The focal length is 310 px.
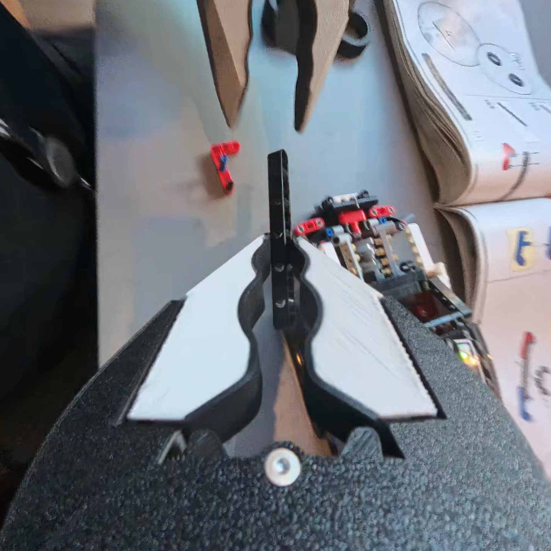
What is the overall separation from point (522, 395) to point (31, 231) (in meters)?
0.41

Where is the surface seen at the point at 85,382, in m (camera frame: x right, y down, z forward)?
(-0.160, 0.090, 0.268)

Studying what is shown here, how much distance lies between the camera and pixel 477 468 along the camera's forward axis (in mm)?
55

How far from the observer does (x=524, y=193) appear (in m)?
0.28

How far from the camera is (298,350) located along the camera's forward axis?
22.4 centimetres

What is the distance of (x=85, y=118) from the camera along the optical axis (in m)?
0.24

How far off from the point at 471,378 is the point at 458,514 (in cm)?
3.3

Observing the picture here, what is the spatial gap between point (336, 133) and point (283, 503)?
28.3 cm

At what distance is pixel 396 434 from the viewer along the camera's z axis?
2.38 inches

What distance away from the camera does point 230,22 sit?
0.14 meters

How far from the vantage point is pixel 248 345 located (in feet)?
0.26

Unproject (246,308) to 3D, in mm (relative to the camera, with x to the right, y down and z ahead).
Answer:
(-9, 10, 95)

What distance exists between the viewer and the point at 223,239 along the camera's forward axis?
0.766ft

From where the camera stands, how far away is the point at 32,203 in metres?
0.18

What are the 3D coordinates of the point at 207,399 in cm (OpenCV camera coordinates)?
(-1.5, 2.7, 6.7)

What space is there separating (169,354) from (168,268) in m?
0.15

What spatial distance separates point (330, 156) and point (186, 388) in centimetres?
24.7

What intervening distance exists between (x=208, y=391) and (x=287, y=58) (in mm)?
300
